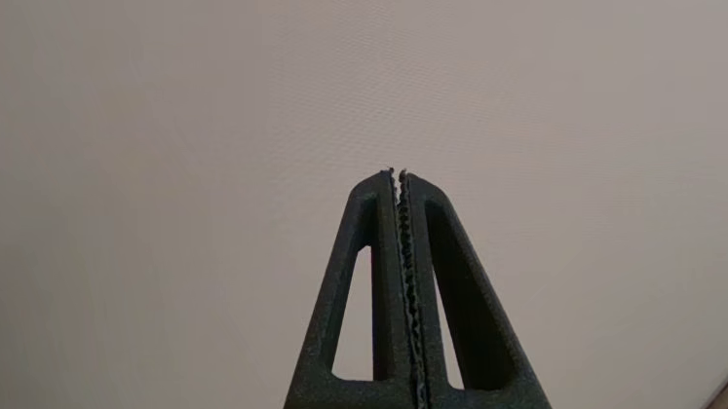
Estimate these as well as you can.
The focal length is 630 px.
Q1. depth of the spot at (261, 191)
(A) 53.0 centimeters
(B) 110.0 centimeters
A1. A

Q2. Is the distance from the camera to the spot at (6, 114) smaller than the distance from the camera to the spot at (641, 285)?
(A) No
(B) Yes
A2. B

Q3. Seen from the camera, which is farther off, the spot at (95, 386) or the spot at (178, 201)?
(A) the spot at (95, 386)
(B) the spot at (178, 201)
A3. A

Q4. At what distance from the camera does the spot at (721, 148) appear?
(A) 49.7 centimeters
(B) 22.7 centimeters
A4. A

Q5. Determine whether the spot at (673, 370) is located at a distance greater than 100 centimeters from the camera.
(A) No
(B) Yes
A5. A

